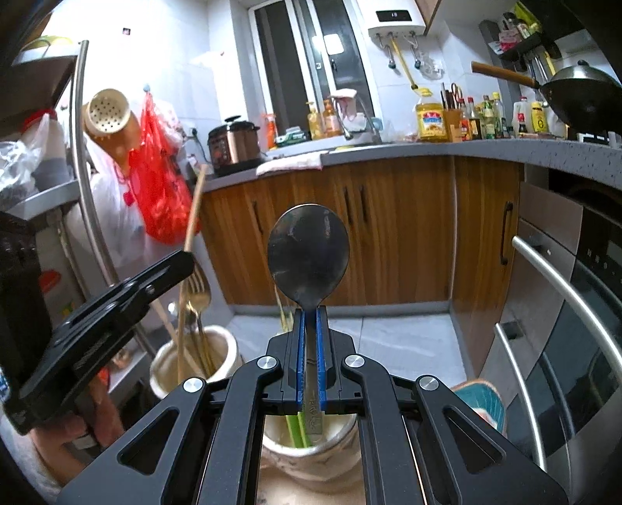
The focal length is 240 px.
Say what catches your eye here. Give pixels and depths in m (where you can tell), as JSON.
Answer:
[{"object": "steel spoon", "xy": [309, 256], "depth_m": 0.120}, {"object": "steel handle", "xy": [571, 293]}, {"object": "red bag", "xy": [159, 187], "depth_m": 0.770}, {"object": "metal rack", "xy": [81, 194]}, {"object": "patterned mat", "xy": [482, 400], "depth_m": 0.205}]

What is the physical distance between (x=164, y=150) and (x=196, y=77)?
2.438 feet

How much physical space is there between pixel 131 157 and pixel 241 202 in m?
0.543

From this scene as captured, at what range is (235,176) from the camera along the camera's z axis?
0.979m

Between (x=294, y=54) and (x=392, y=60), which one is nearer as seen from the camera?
(x=392, y=60)

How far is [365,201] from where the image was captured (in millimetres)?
909

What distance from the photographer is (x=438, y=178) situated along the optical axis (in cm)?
79.1

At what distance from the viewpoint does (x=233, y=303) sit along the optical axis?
1.343m

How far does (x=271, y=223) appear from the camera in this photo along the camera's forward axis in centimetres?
104.9

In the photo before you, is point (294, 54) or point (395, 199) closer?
point (395, 199)

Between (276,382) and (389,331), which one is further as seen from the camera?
(389,331)

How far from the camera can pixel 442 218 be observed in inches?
33.53

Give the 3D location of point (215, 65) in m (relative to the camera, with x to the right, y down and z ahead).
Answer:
(-0.644, -1.291, 1.132)

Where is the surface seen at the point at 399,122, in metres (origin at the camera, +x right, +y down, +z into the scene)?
(0.507, -0.776, 1.157)

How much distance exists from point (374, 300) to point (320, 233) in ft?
3.412

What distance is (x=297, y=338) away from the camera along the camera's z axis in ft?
0.317

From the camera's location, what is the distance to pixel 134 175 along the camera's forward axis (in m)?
0.638

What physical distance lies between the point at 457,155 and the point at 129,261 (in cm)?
117.6
